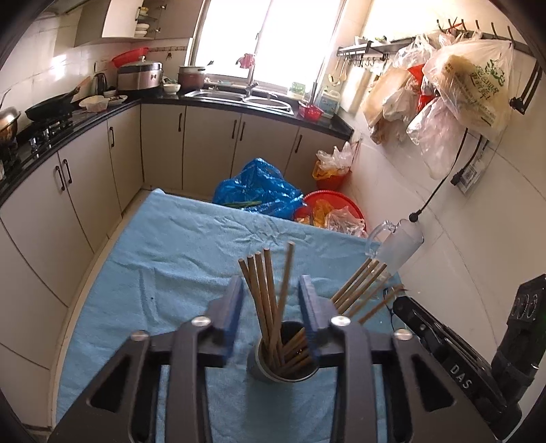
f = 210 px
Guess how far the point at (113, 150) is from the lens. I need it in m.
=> approx. 0.918m
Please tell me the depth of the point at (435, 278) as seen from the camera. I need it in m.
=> approx. 0.470m
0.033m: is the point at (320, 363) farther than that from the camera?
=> yes
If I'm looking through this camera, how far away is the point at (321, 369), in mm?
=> approx. 288mm
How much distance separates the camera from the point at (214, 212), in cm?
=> approx. 48.9cm
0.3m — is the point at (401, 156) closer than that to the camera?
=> no
